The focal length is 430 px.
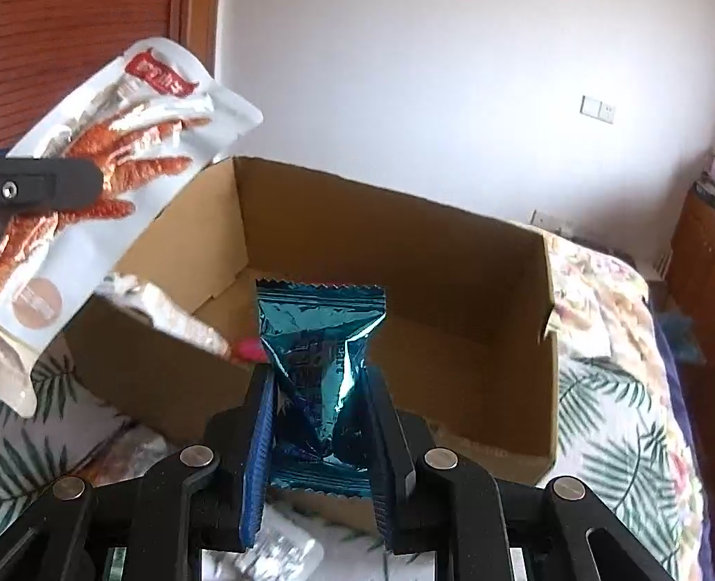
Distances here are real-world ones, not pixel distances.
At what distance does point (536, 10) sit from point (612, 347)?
4.750 feet

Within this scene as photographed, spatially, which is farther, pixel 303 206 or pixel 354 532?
pixel 303 206

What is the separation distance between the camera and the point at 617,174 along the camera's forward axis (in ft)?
5.47

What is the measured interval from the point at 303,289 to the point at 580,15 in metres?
1.97

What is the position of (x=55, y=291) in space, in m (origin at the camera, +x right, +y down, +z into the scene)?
(-0.104, 0.002, 0.122)

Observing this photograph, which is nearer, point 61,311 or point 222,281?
point 61,311

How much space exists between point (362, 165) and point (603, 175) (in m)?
1.19

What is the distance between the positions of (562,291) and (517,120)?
1.05 metres

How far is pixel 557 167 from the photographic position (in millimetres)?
1761

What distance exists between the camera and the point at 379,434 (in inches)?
3.51

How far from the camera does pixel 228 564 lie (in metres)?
0.19

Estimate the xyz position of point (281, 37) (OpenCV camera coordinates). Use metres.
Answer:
(-0.351, -1.247, 1.812)

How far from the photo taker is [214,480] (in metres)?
0.07

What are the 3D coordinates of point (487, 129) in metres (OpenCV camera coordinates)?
(0.603, -0.720, 1.781)

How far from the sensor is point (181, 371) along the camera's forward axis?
19.6 cm

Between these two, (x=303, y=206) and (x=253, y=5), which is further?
(x=253, y=5)

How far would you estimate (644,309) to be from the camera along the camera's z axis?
0.97m

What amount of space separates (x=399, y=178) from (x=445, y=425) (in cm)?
185.0

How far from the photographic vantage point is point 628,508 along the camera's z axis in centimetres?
25.1

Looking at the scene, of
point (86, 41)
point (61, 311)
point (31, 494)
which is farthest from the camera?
point (86, 41)

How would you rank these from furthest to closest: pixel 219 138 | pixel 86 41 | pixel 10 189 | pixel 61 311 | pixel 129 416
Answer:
pixel 86 41 > pixel 129 416 > pixel 219 138 > pixel 61 311 > pixel 10 189

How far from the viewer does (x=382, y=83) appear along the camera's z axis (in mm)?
1811
